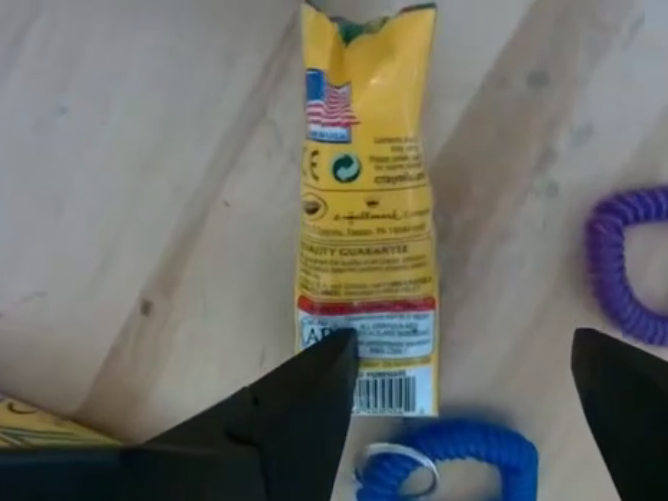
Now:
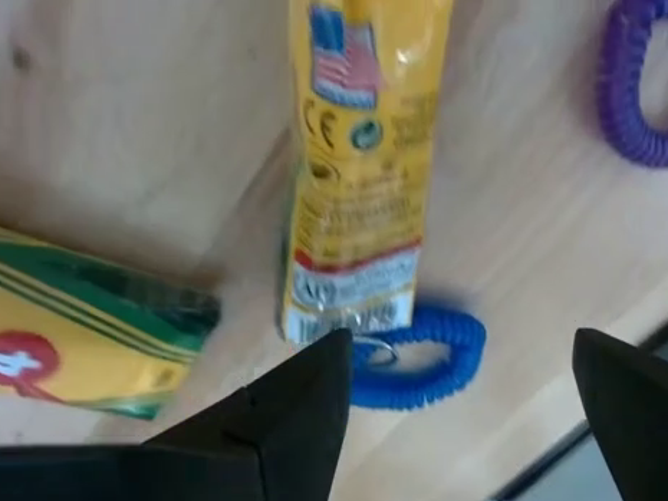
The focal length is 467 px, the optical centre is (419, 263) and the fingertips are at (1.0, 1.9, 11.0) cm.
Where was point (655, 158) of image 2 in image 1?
[667, 339]
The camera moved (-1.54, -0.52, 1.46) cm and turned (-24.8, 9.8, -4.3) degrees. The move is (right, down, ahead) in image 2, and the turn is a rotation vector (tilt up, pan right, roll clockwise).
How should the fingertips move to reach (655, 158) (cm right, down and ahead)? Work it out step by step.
In image 1: (667, 339)
Lens distortion: small
Corrected for the turn = (667, 339) rotated by (24.8, -9.8, 4.3) degrees = (576, 149)
Disparity in x = 576 - 655 = -79 px
Pixels from centre = 576 - 419 = 157 px
Depth = (focal length · move right - pixels from centre · move ahead) / disparity = (467 · (-1.54) - 157 · 1.46) / (-79) = (-719.18 - 229.22) / (-79) = -948.4 / (-79) = 12.0 cm
Right of the camera = (x - centre x) · depth / focal length = (655 - 419) · 12.0 / 467 = 6.1 cm
Down from the camera = (y - centre y) · depth / focal length = (158 - 263) · 12.0 / 467 = -2.7 cm
From the fingertips = (right, down, depth) - fingertips = (6.1, -2.7, 12.0) - (1.0, 1.9, 11.0) = (5.1, -4.6, 1.0) cm
Between the fingers? no
